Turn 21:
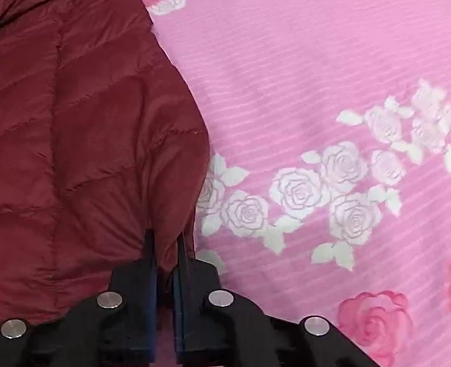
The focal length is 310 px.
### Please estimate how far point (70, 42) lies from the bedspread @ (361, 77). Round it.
about 23 cm

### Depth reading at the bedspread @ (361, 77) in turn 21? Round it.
about 17 cm

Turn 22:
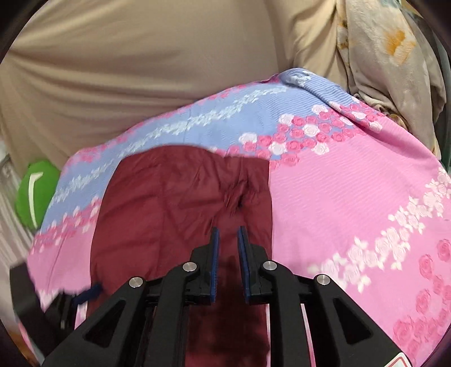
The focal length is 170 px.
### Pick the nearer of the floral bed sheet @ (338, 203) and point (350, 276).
point (350, 276)

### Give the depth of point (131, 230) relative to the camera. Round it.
about 17 cm

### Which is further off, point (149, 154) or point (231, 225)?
point (149, 154)

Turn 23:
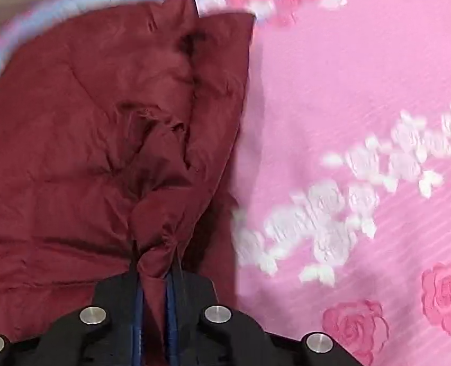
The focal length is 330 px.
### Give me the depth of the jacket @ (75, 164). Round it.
about 18 cm

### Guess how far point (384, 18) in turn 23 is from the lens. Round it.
about 27 cm

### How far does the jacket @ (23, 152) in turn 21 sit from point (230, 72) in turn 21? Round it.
about 14 cm

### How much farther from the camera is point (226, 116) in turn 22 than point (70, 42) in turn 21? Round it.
22 cm

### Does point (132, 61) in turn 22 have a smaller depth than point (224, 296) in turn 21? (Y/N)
N

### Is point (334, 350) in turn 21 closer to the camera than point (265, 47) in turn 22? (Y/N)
Y

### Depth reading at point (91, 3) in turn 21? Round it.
about 25 cm

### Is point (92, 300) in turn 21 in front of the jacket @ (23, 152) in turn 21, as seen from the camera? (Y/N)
Y

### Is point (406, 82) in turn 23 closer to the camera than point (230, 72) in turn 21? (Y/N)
N

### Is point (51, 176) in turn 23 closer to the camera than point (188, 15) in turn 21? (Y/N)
Y

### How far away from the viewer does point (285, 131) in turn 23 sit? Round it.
about 23 cm

